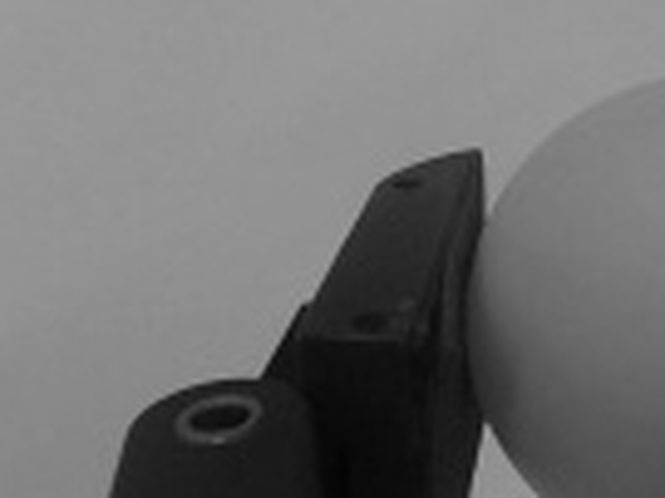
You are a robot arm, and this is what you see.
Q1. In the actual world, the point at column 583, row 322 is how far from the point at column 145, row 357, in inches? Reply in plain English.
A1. Roughly 4.9 inches in a straight line.

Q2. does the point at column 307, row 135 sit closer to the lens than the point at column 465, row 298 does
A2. No

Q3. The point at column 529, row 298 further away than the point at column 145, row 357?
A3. No

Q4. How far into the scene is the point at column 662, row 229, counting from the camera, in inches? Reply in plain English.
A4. I'd estimate 3.1 inches.

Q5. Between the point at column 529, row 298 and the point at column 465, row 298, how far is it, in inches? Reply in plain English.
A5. About 0.4 inches apart.

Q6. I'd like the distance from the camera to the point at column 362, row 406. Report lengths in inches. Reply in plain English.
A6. Somewhere near 3.1 inches.

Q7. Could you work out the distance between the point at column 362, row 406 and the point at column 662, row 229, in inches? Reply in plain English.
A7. My estimate is 1.0 inches.

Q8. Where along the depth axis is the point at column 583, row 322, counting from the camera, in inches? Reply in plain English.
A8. 3.2 inches or so.

